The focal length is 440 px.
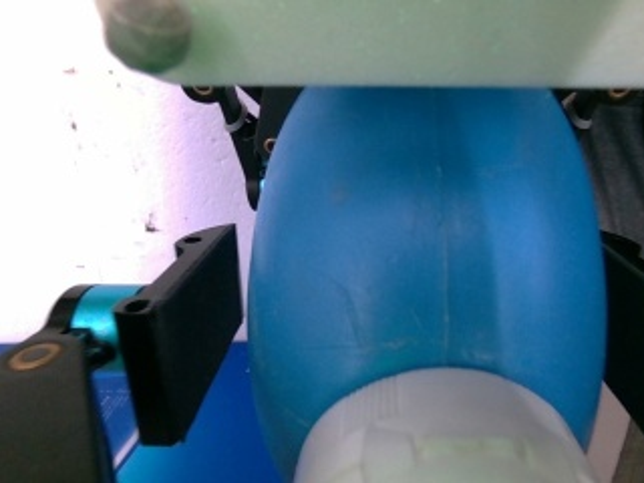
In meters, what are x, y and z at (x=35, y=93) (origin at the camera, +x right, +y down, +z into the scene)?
(-0.171, -0.088, 0.276)

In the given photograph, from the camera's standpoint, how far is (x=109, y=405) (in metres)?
0.259

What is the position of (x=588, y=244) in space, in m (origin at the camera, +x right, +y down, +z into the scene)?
(0.043, 0.001, 0.067)

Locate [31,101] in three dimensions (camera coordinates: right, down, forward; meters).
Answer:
(-0.174, -0.084, 0.277)

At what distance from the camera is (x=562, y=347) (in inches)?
2.47

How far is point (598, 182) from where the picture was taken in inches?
13.94

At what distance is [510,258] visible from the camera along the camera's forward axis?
0.062 metres

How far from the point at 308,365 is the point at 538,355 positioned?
0.034 metres

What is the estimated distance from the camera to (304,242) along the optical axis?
0.067 metres

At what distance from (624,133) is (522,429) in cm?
37.6

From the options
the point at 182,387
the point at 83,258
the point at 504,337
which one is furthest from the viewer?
the point at 83,258

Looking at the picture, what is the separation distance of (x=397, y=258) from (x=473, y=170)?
0.058 ft

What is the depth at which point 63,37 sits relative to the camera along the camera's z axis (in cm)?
26.5

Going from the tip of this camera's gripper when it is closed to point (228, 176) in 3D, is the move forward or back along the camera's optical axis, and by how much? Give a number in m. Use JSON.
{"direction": "forward", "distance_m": 0.175}

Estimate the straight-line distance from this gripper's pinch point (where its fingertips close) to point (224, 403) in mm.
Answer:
189

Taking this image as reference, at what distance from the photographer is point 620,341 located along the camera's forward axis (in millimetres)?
82

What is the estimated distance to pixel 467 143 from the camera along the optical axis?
65 mm

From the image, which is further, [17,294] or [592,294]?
[17,294]

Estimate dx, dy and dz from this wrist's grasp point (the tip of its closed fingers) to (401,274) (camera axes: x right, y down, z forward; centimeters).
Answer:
(-0.8, 0.3, -4.8)

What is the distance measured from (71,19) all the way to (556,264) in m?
0.297

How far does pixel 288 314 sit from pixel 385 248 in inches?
0.70

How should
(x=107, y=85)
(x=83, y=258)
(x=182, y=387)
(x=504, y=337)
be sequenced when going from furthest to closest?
(x=83, y=258), (x=107, y=85), (x=182, y=387), (x=504, y=337)

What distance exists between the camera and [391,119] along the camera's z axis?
0.067m

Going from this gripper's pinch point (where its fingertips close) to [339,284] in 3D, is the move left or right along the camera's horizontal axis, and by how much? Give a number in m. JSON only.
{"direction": "left", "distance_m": 0.017}

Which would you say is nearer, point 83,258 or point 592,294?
point 592,294

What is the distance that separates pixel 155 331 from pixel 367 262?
39mm

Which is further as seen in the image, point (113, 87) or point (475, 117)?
point (113, 87)
